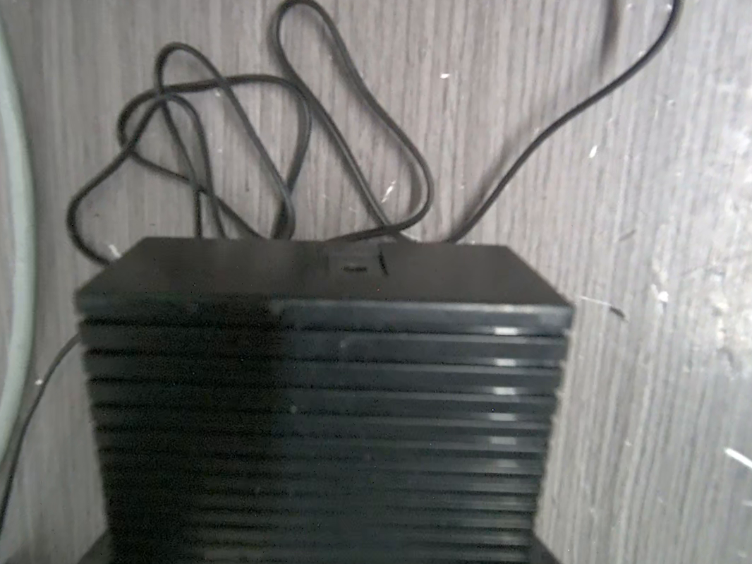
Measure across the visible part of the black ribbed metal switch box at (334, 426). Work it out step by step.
Real size ≈ 6.4 cm
Endpoints: (95, 420), (549, 432)
Size in pixels = √((549 − 95)² + (432 − 420)²) = 454 px
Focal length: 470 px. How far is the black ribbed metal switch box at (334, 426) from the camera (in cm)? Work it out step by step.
Distance from the camera = focal length × real size ÷ size in pixels = 470 × 6.4 ÷ 454 = 6.6 cm
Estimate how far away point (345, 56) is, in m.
0.122
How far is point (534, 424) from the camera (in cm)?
6.6
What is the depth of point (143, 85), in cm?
14.3
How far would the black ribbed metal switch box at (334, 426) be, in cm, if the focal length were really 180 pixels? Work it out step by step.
Distance from the camera = focal length × real size ÷ size in pixels = 180 × 6.4 ÷ 454 = 2.5 cm
